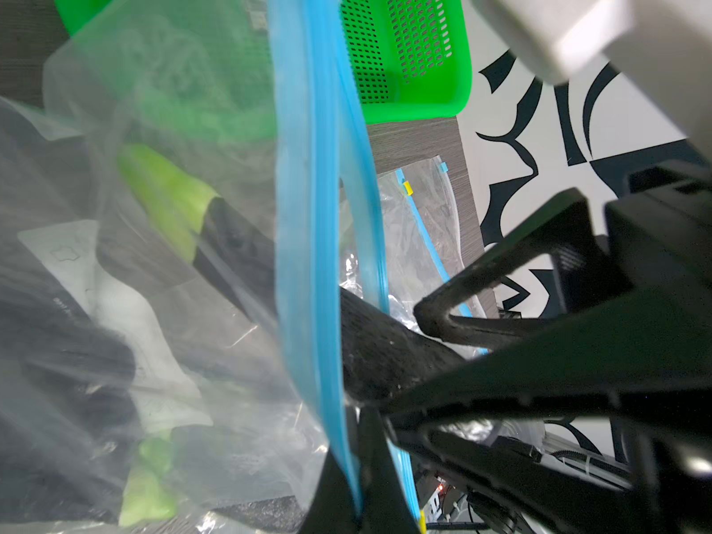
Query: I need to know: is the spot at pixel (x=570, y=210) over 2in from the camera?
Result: Yes
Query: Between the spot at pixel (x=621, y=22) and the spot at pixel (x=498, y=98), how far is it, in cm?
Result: ~51cm
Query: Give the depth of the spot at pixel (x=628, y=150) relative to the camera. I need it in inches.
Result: ~16in
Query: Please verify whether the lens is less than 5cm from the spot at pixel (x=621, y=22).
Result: No
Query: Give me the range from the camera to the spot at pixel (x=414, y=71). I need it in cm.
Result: ~37cm
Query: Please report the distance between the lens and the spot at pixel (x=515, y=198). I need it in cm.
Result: ~53cm
